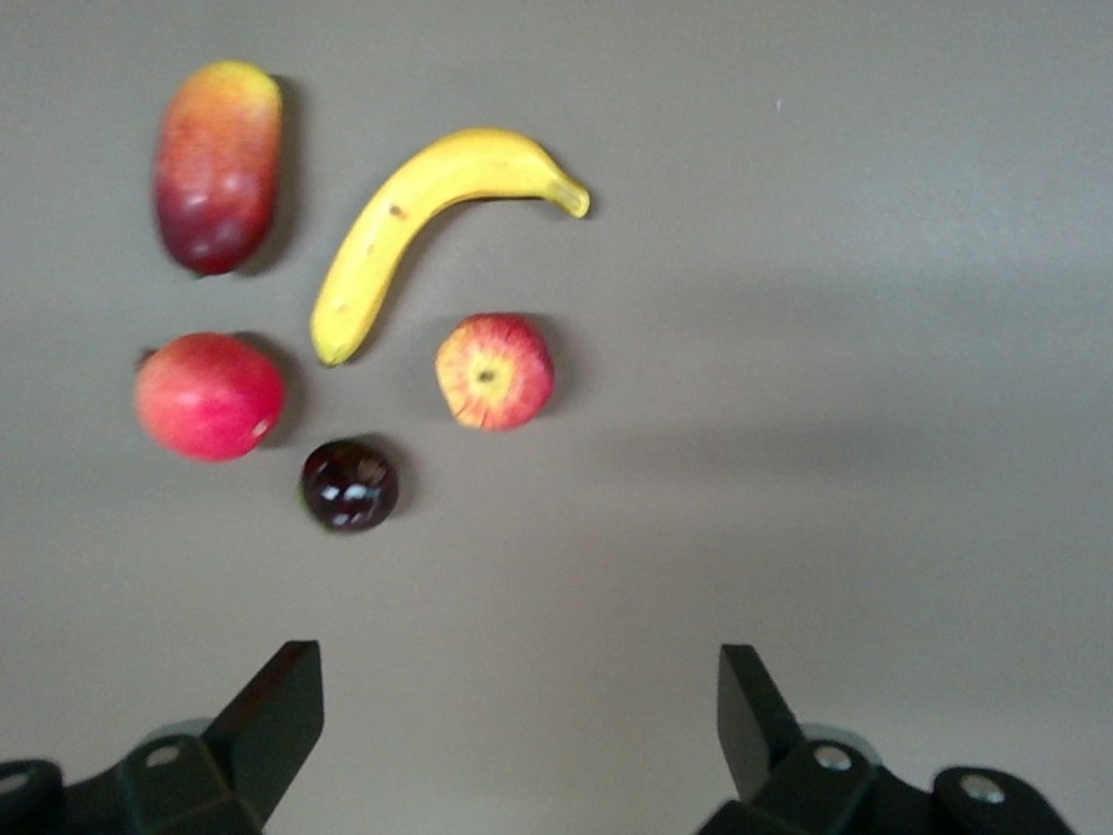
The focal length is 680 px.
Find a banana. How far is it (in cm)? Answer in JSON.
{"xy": [480, 164], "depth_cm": 38.1}
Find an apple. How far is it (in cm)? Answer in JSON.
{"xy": [493, 360], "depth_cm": 37.6}
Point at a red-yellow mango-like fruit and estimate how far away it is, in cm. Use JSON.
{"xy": [221, 122], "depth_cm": 36.6}
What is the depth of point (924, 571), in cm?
45.6
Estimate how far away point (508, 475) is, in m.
0.454
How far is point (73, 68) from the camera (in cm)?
40.8
